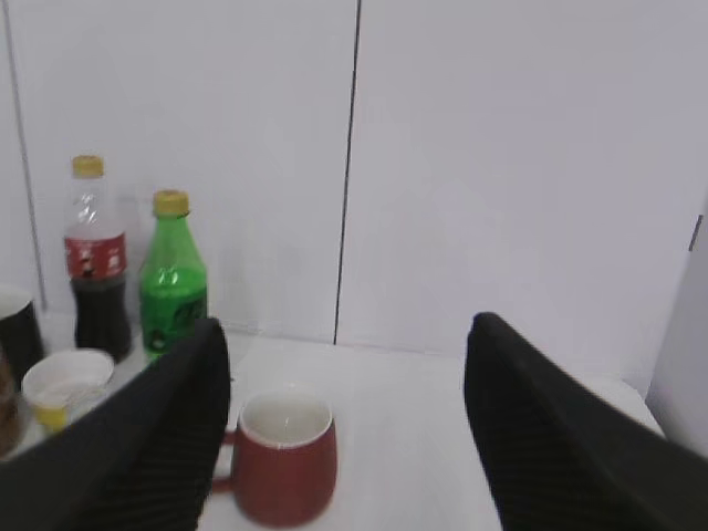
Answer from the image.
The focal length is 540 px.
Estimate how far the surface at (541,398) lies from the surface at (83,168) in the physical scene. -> about 63.1 cm
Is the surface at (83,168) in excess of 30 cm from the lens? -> yes
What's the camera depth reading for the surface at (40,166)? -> about 69.4 cm
